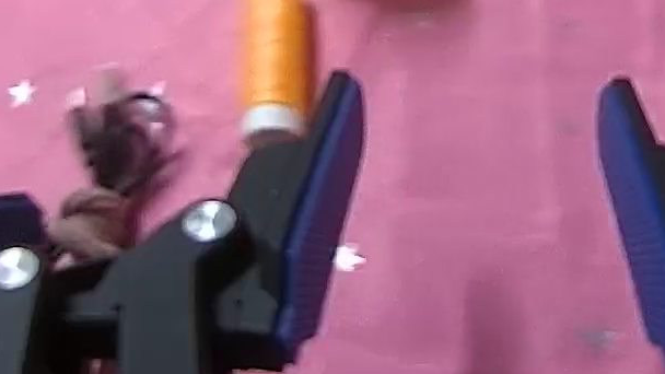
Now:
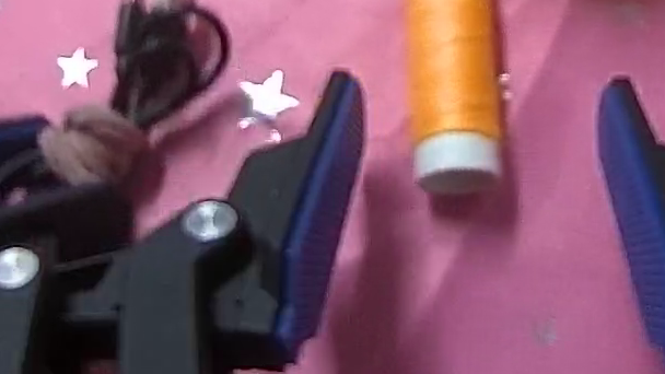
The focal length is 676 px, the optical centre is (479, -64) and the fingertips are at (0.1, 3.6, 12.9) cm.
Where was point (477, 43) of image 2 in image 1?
[287, 43]
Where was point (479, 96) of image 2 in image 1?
[285, 80]
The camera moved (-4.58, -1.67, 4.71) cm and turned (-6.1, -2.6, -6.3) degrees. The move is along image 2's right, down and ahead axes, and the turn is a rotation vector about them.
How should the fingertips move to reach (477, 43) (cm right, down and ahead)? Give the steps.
In image 1: (287, 43)
Lens distortion: small
Without the rotation = (287, 43) rotated by (6.1, 2.6, 6.3) degrees = (315, -50)
Disparity in x = 315 − 477 = -162 px
Pixels from centre = 315 − 479 = -164 px
Depth = (focal length × move right − pixels from centre × move ahead) ÷ disparity = (676 × (-4.58) − (-164) × 4.71) ÷ (-162) = (-3096.08 − (-772.44)) ÷ (-162) = -2323.64 ÷ (-162) = 14.3 cm
Right of the camera = (x − centre x) × depth ÷ focal length = (477 − 479) × 14.3 ÷ 676 = 0.0 cm
Down from the camera = (y − centre y) × depth ÷ focal length = (43 − (-64)) × 14.3 ÷ 676 = 2.3 cm
Offset = (right, down, depth) − fingertips = (0.0, 2.3, 14.3) − (0.1, 3.6, 12.9) = (-0.1, -1.3, 1.4) cm
Would closing now pinch that exact spot? no
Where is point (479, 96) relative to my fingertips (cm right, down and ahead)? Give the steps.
In image 1: (285, 80)
Lens distortion: small
Without the rotation = (285, 80) rotated by (6.1, 2.6, 6.3) degrees = (310, -15)
Disparity in x = 310 − 479 = -169 px
Pixels from centre = 310 − 479 = -169 px
Depth = (focal length × move right − pixels from centre × move ahead) ÷ disparity = (676 × (-4.58) − (-169) × 4.71) ÷ (-169) = (-3096.08 − (-795.99)) ÷ (-169) = -2300.09 ÷ (-169) = 13.6 cm
Right of the camera = (x − centre x) × depth ÷ focal length = (479 − 479) × 13.6 ÷ 676 = 0.0 cm
Down from the camera = (y − centre y) × depth ÷ focal length = (96 − (-64)) × 13.6 ÷ 676 = 3.2 cm
Offset = (right, down, depth) − fingertips = (0.0, 3.2, 13.6) − (0.1, 3.6, 12.9) = (-0.1, -0.4, 0.7) cm
Would closing now pinch that exact spot? maybe
